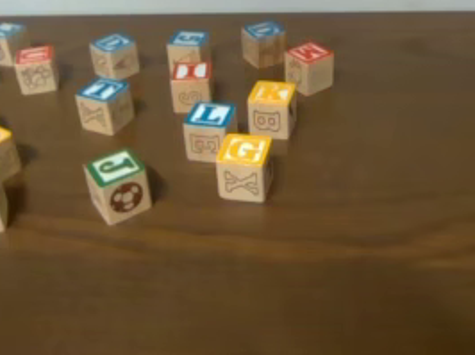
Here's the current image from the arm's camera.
Give me the range from the camera to the pale block near 113,172. Answer in centimeters. No need to be exact. Answer in JSON.
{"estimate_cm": 35}
Give your best guess for how wide the pale block near 113,172 is. Answer in centimeters. No need to be exact. Answer in JSON.
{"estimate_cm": 3}
